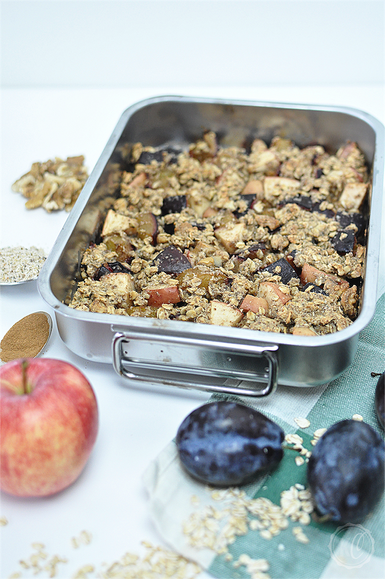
[INFO] the whole dark purple plum located at x=228, y=444 width, estimated: 4.2 centimeters
[INFO] estimated depth of the cooked plum piece located at x=159, y=156: 63.4 centimeters
[INFO] est. length of the diced apple piece located at x=323, y=279: 3.0 centimeters
